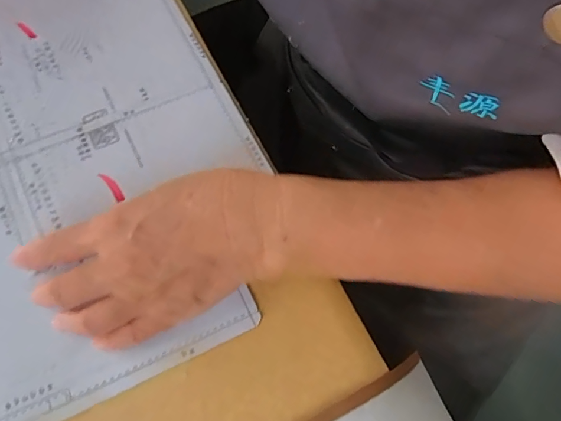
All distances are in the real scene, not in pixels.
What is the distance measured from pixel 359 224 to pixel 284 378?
0.116 meters

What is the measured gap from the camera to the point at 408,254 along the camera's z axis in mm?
213

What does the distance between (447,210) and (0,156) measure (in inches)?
12.13

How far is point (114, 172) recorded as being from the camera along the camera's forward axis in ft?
1.004

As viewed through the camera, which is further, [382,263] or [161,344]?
[161,344]

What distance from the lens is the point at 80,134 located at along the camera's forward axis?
0.317m

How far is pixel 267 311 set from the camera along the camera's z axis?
0.892 feet

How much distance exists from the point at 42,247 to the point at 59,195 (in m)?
0.064

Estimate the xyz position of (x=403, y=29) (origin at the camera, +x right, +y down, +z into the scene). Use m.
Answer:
(0.054, -0.079, 0.187)

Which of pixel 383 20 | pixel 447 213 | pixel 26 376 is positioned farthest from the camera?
pixel 26 376

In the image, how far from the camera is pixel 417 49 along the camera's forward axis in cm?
19.2

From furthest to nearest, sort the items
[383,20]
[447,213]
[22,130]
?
[22,130], [447,213], [383,20]

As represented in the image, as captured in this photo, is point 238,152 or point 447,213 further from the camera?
point 238,152

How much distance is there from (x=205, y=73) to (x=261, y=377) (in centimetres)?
24.0

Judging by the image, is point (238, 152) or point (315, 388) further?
point (238, 152)

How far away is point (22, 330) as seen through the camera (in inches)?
10.18

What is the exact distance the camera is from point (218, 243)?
21.5 centimetres

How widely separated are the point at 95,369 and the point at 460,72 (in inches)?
10.26

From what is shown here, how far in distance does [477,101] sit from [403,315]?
10.07 inches

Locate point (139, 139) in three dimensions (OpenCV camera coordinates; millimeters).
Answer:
(-108, -53, 319)

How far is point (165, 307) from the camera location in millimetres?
226

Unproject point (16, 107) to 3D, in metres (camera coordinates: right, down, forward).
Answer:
(-0.203, -0.079, 0.322)

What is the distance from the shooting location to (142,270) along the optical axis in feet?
0.715
